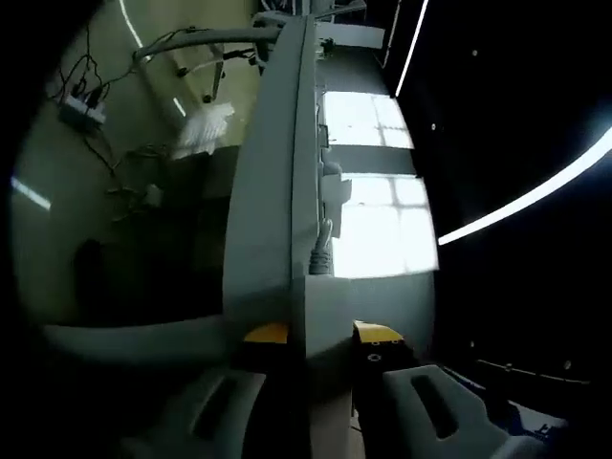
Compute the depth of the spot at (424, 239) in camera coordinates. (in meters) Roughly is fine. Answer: approximately 3.10 meters
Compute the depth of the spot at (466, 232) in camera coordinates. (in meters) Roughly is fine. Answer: approximately 2.03 meters
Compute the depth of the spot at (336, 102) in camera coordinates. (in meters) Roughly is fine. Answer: approximately 3.76 meters
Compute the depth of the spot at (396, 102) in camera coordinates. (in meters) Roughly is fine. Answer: approximately 3.78 meters
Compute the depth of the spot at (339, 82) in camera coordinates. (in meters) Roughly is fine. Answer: approximately 3.93 meters
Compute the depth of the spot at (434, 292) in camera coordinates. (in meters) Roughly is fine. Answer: approximately 2.91 meters
